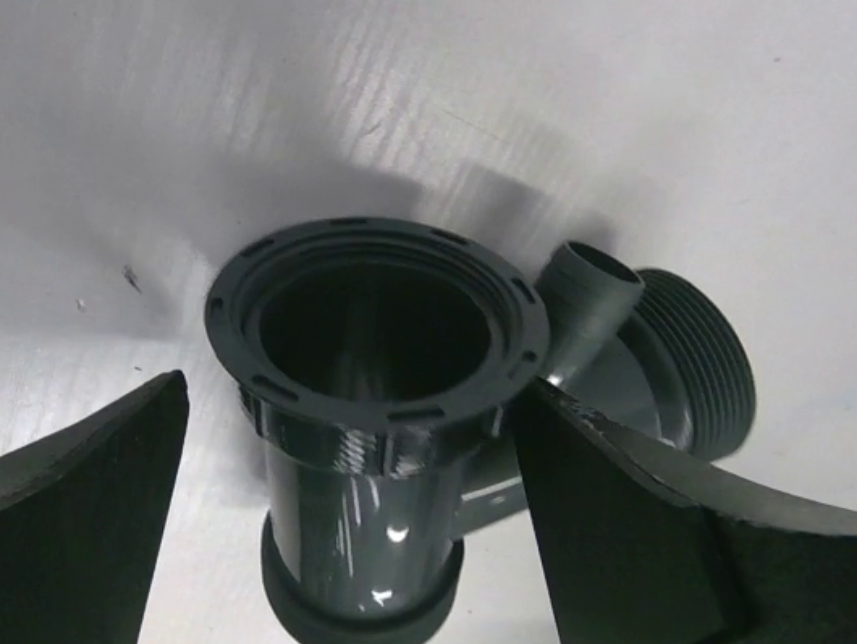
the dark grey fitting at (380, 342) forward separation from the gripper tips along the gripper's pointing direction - 0.01 m
